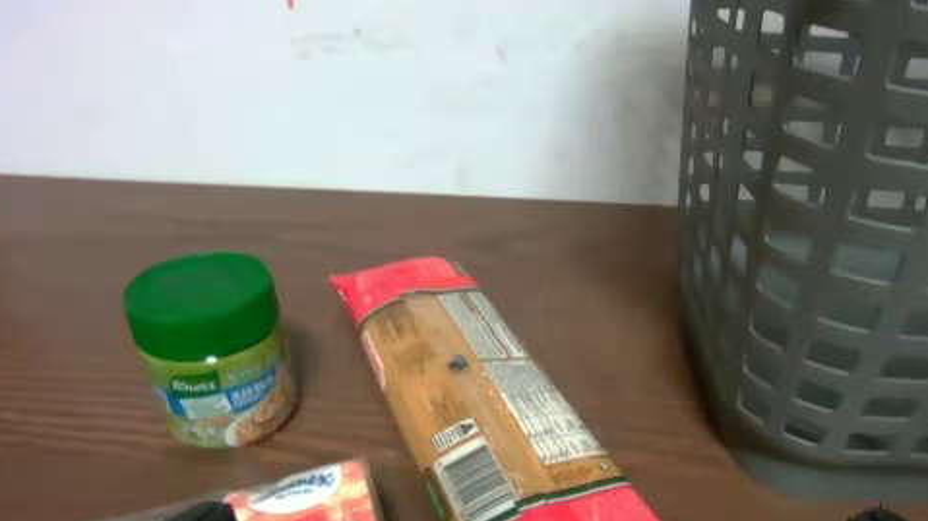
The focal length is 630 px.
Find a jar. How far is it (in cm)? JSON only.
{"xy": [200, 299], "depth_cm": 29.1}
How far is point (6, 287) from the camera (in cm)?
44.1
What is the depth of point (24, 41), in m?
0.542
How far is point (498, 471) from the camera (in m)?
0.280
